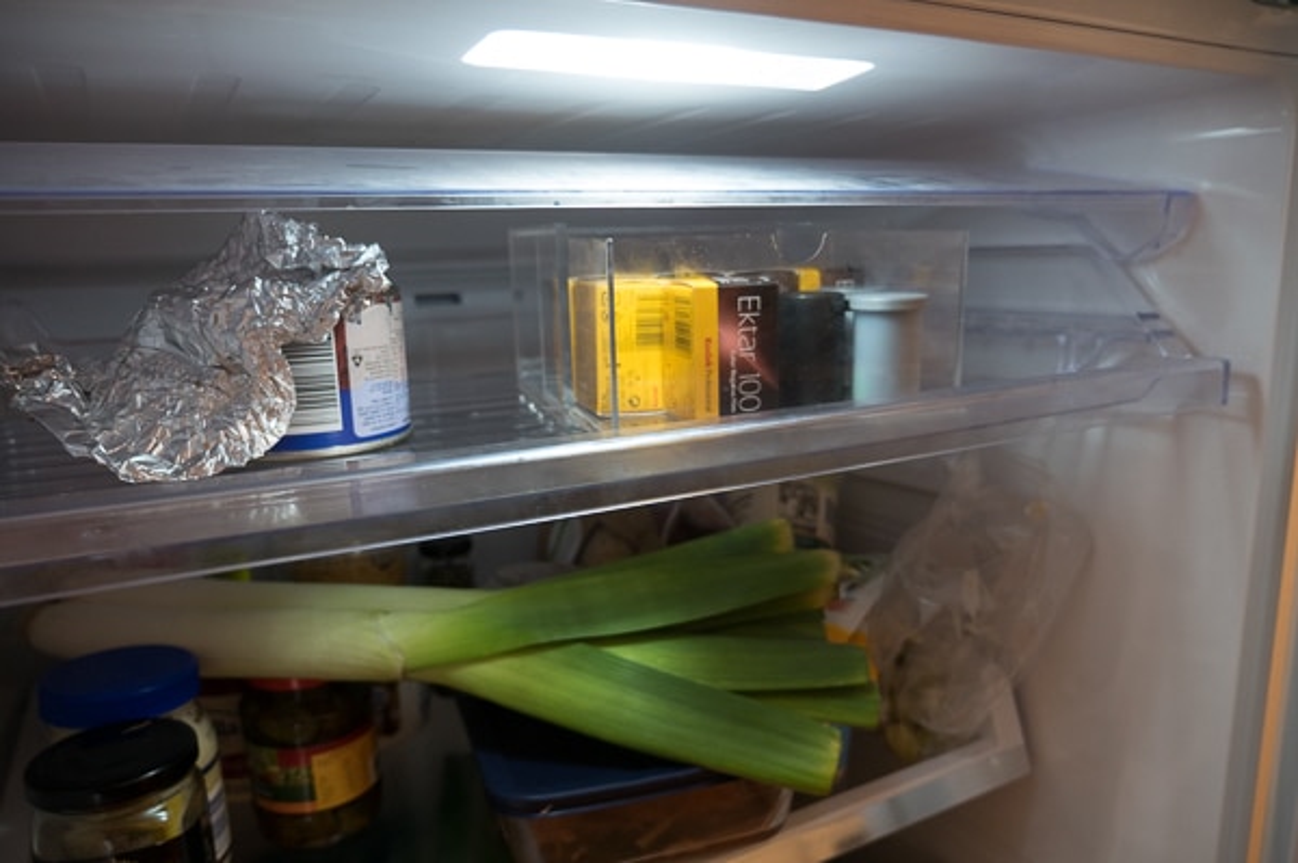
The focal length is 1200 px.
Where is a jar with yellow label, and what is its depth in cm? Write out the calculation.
Position in the image: (310, 760)
Edge pixels: (297, 680), (325, 844)
Apparent size = √((325 − 297)² + (844 − 680)²) = 166 px
Real size ≈ 7.5 cm
Depth = focal length × real size ÷ apparent size = 1200 × 7.5 ÷ 166 = 54.2 cm
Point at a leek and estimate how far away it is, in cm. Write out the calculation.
Position in the image: (548, 645)
Edge pixels: (35, 613), (866, 665)
Apparent size = √((866 − 35)² + (665 − 613)²) = 833 px
Real size ≈ 36.0 cm
Depth = focal length × real size ÷ apparent size = 1200 × 36.0 ÷ 833 = 51.9 cm
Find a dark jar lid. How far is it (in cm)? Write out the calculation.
Position in the image: (111, 766)
Edge pixels: (24, 790), (197, 742)
Apparent size = √((197 − 24)² + (790 − 742)²) = 180 px
Real size ≈ 6.5 cm
Depth = focal length × real size ÷ apparent size = 1200 × 6.5 ÷ 180 = 43.3 cm
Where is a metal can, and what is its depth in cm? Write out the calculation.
Position in the image: (351, 386)
Edge pixels: (308, 457), (399, 293)
Apparent size = √((399 − 308)² + (457 − 293)²) = 188 px
Real size ≈ 7.1 cm
Depth = focal length × real size ÷ apparent size = 1200 × 7.1 ÷ 188 = 45.3 cm
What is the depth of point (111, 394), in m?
0.45
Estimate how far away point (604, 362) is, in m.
0.51
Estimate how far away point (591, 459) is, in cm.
43.7
